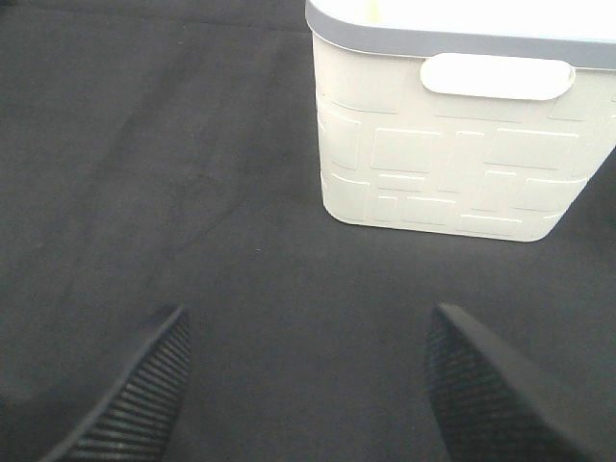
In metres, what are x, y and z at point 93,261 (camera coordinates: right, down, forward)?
(-0.194, 0.042, 0.438)

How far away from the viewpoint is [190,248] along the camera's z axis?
44.6 centimetres

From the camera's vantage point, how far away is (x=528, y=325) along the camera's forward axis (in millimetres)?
396

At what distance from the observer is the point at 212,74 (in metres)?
0.620

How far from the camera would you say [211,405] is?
1.168 feet

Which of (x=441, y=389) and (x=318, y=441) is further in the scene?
(x=318, y=441)

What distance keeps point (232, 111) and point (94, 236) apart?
215mm

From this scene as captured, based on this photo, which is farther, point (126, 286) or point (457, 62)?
point (126, 286)

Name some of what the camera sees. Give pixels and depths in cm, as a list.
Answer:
- white basket (452, 144): 36.1 cm

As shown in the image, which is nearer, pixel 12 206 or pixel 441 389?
pixel 441 389

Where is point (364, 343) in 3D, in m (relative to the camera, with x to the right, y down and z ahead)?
(0.045, 0.103, 0.386)

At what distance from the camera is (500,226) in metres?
0.433

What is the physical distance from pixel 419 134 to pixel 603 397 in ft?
0.778

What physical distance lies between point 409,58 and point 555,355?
0.257 meters

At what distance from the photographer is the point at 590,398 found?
35.8 centimetres

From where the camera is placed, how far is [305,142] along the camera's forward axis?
21.13 inches

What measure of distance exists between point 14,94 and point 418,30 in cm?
52.3

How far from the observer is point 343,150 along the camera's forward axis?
38.3 centimetres
